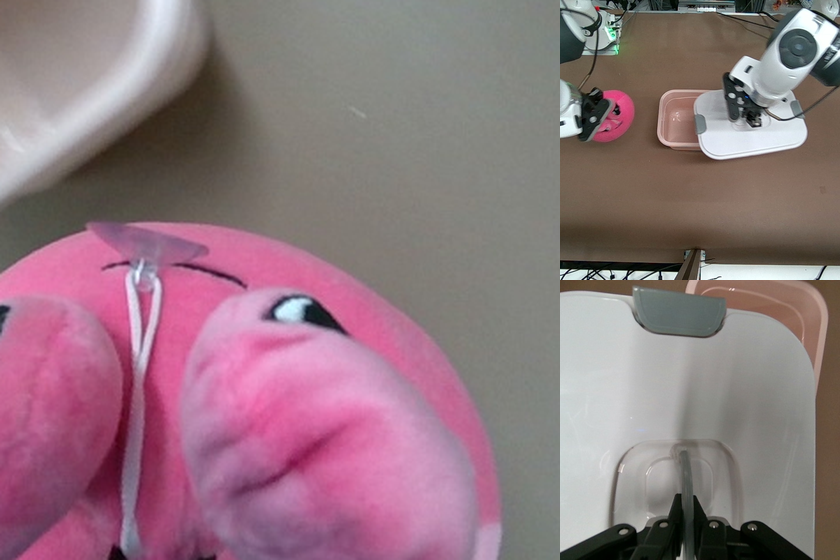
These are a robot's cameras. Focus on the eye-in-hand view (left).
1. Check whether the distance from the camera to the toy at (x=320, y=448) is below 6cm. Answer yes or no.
no
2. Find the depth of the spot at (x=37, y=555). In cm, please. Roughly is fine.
roughly 13cm
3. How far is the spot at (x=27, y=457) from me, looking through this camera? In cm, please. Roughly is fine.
roughly 11cm
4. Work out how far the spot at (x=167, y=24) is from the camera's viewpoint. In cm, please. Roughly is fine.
roughly 31cm
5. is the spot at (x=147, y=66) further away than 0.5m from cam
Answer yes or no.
no
